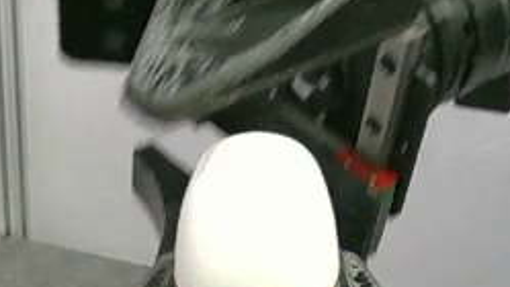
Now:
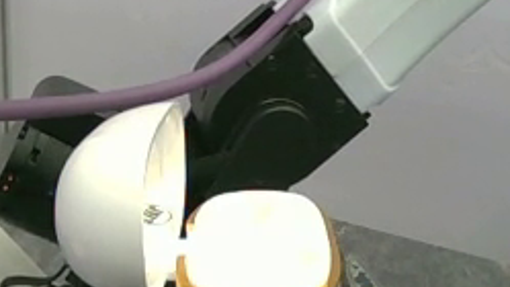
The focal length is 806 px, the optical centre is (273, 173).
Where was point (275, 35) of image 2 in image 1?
moved
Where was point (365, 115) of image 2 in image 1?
moved
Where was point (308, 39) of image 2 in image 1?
moved
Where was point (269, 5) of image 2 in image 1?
moved
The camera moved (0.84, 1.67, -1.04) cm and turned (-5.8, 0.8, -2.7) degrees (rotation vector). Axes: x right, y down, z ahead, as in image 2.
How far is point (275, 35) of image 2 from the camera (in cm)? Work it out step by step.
Match in image 1: it moved, so can't triangulate
Depth ~ 34.6 cm
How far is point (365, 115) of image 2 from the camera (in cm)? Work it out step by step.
Match in image 1: it moved, so can't triangulate
Depth ~ 36.5 cm
